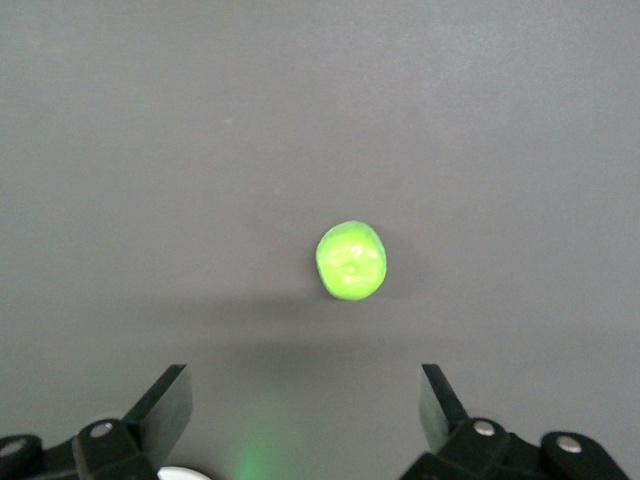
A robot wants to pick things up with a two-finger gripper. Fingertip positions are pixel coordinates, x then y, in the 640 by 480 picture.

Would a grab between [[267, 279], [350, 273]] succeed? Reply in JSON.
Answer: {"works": false, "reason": "finger_hits_object"}

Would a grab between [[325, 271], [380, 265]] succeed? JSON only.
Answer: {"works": false, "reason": "too_narrow"}

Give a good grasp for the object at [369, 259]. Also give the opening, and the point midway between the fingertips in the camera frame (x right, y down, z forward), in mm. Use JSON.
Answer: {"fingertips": [[307, 263], [395, 254]], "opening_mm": 86, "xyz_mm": [28, 17, 378]}

